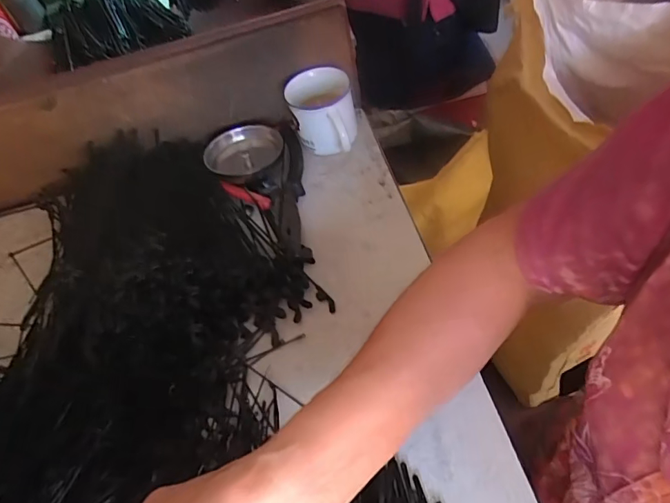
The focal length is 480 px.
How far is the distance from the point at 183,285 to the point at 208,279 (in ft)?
0.062

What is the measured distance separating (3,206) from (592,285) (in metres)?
0.603

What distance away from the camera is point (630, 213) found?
23.6 cm

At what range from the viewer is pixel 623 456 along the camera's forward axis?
0.763ft

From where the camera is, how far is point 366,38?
2.797ft

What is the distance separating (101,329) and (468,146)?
0.543m

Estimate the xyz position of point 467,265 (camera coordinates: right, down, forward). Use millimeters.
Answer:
(88, 9, 317)

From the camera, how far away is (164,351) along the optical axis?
1.188 ft

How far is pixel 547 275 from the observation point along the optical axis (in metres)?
0.290

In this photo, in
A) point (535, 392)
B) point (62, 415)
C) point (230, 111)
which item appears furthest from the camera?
point (535, 392)

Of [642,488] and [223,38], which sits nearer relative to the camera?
[642,488]

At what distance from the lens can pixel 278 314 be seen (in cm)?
39.5

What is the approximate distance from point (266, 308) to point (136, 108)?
269mm

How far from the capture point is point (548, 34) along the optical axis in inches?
30.39

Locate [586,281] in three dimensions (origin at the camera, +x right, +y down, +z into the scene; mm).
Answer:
(148, 18, 278)

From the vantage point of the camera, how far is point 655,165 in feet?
0.723

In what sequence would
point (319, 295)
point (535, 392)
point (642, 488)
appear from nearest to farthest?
point (642, 488)
point (319, 295)
point (535, 392)

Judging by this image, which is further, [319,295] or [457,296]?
[319,295]

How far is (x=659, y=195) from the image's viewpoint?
8.64 inches

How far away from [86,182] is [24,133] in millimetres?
69

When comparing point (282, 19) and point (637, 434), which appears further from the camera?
point (282, 19)

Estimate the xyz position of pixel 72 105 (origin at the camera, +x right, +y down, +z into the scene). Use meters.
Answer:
(-0.257, -0.143, 0.488)

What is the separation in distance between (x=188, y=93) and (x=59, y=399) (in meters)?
0.313
